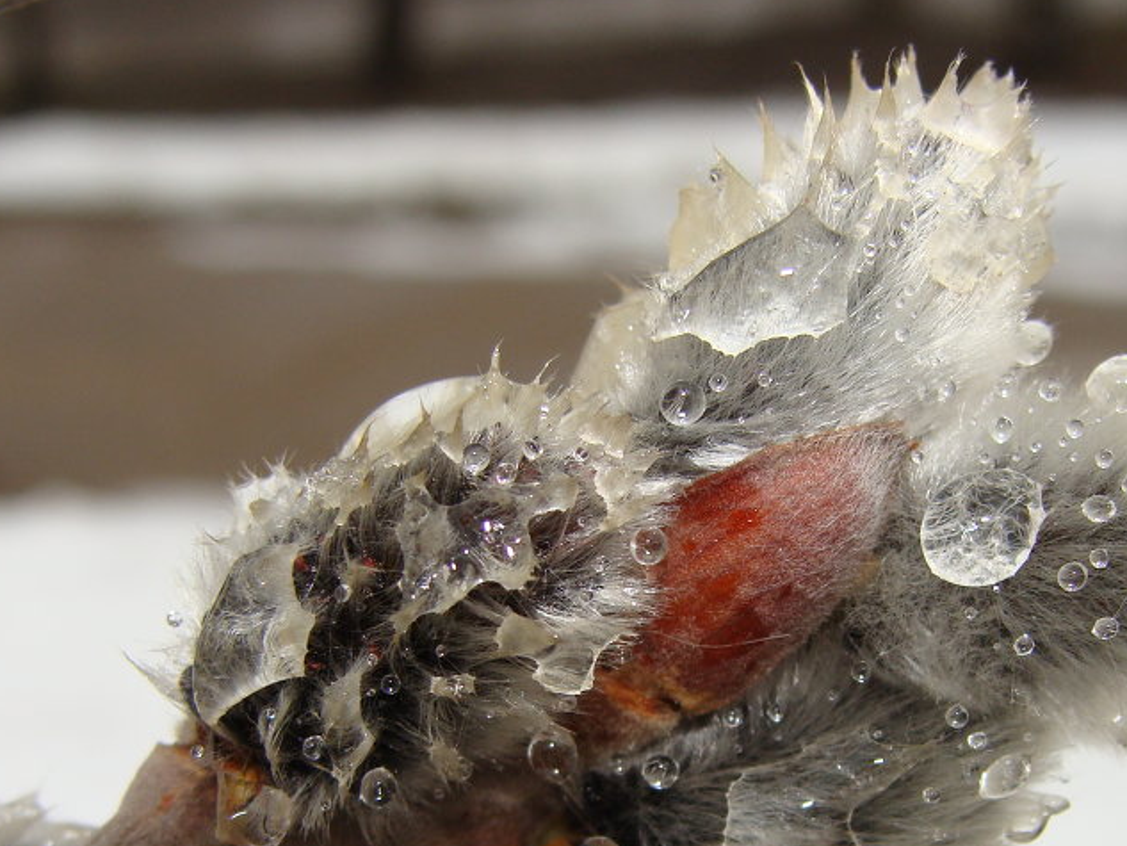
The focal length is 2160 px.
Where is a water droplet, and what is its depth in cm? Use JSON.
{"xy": [981, 528], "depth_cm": 5.7}
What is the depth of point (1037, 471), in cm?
5.7
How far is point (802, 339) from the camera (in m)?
0.060
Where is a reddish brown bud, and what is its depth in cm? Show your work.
Location: (746, 577)
Opposite edges: (593, 745), (887, 426)
Span in pixels = sqrt((887 - 593)^2 + (745 - 426)^2) = 434 px
Real span ≈ 1.2 cm
Distance = focal length * real span / span in pixels = 2160 * 1.2 / 434 = 6.0 cm
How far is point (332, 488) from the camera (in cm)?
5.8
